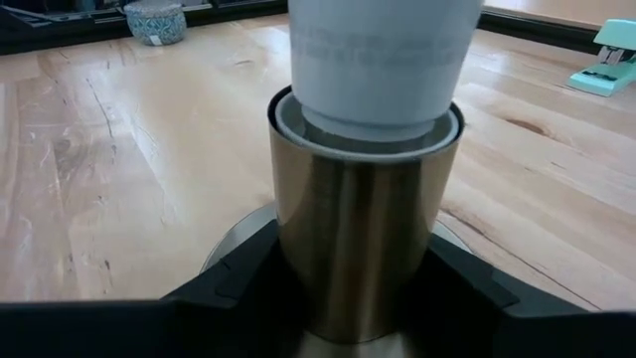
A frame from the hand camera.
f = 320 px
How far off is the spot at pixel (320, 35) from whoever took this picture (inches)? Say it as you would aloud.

Two inches

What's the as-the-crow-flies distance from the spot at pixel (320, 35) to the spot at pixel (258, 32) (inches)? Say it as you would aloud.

Sixteen inches

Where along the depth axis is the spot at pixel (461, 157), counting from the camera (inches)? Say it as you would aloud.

Eight inches

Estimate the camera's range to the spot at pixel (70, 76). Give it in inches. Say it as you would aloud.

Twelve inches

